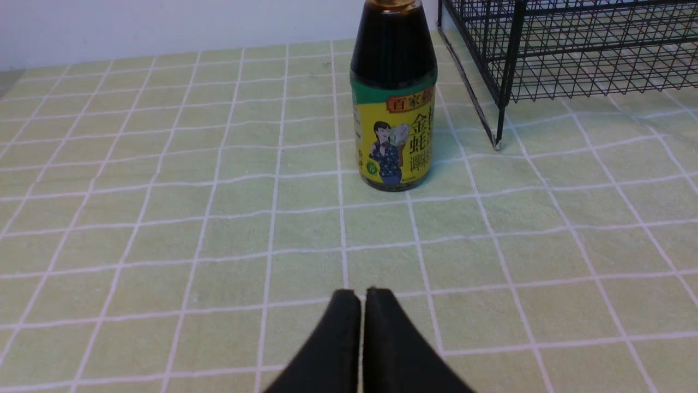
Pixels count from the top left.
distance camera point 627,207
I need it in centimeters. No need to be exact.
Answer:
33 centimeters
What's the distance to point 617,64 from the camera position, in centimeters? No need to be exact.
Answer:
48 centimeters
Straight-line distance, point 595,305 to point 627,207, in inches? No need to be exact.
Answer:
4 inches
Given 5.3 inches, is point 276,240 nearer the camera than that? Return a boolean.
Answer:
False
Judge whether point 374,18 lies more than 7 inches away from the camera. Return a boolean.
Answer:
True
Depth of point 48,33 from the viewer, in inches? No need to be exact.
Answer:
20 inches
